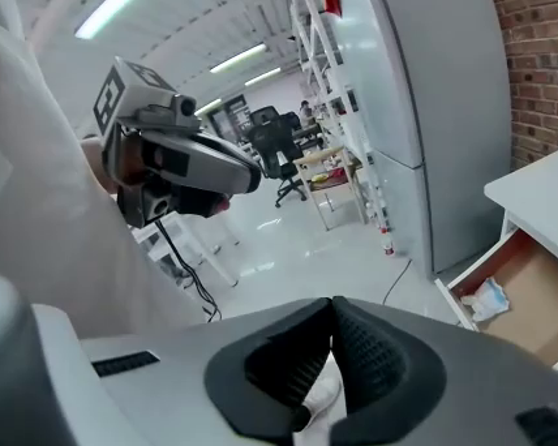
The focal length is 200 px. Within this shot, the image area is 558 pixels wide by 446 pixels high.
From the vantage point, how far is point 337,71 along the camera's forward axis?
865mm

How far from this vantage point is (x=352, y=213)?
5.957ft

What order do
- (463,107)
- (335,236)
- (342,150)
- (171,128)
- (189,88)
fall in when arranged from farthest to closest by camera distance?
(189,88) → (335,236) → (342,150) → (463,107) → (171,128)

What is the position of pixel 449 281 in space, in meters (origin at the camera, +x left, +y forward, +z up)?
(-0.913, 0.828, -0.361)

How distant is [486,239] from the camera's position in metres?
0.75

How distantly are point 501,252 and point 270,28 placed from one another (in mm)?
5194

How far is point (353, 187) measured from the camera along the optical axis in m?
1.44

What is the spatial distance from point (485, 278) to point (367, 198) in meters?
1.33

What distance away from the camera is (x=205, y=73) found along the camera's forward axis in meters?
4.16

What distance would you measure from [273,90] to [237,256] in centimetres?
459.1

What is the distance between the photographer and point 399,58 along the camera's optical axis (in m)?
0.40

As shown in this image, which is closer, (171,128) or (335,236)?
(171,128)

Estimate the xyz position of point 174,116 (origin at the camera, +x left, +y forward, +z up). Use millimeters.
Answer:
(108, 176, 99)

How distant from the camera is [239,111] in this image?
5.06m

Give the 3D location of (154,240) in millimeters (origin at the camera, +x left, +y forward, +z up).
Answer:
(1160, 1796, -180)

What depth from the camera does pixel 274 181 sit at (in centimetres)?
373.5

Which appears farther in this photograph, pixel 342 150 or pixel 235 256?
pixel 235 256

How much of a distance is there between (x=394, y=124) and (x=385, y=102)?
3.78 inches

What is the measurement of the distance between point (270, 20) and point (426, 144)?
14.618 feet

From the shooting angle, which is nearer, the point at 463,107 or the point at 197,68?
the point at 463,107

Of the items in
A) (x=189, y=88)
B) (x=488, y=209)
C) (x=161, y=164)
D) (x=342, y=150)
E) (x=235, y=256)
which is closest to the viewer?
(x=161, y=164)

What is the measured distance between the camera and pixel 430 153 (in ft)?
1.80

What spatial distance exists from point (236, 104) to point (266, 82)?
1024 millimetres
